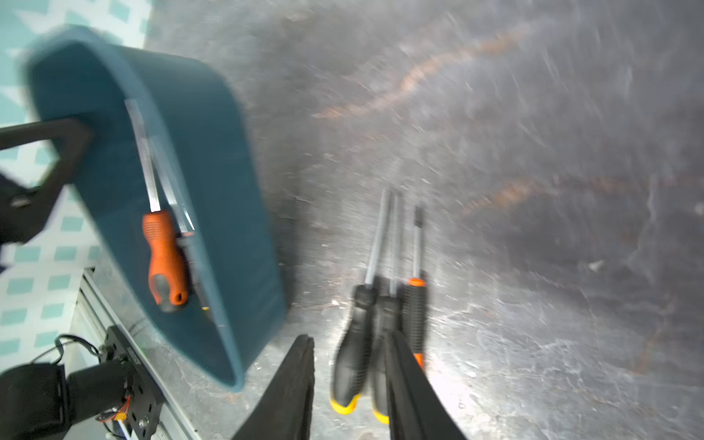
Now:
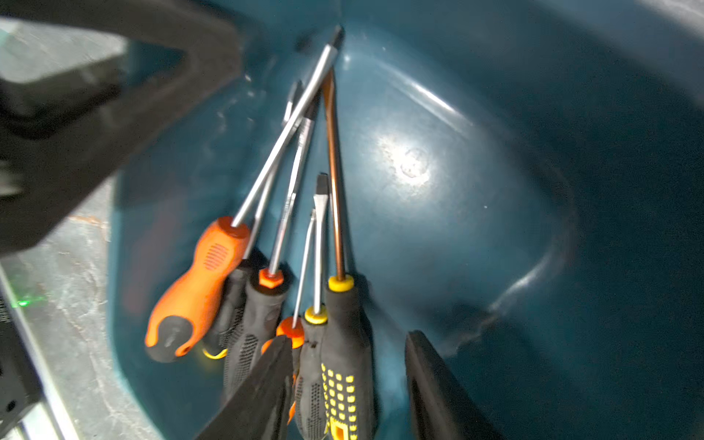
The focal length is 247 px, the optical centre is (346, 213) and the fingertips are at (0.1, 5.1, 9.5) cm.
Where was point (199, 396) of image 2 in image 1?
[203, 330]
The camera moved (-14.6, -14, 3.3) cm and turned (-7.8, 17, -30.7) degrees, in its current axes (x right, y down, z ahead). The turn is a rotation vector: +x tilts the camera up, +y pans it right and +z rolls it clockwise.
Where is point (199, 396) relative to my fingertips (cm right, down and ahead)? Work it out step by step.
In image 1: (203, 330)
Lens distortion: small
Without the rotation = (203, 330) rotated by (7.8, -17, 30.7) degrees = (45, 188)
Shift in y = 188 - 396 = -208 px
Pixels from centre = 188 - 213 = -25 px
Depth = (focal length · move down - pixels from centre · move ahead) / shift = (247 · (-14) - (-25) · 3.3) / (-208) = (-3458 - (-82.5)) / (-208) = -3375.5 / (-208) = 16.2 cm
Right of the camera ≈ -9.7 cm
Down from the camera ≈ 11.2 cm
Offset = (right, down, depth) - fingertips = (-9.7, 11.2, 16.2) - (0.1, 5.1, 9.5) = (-9.8, 6.1, 6.7) cm
If I closed now, would that point be between the fingertips? no
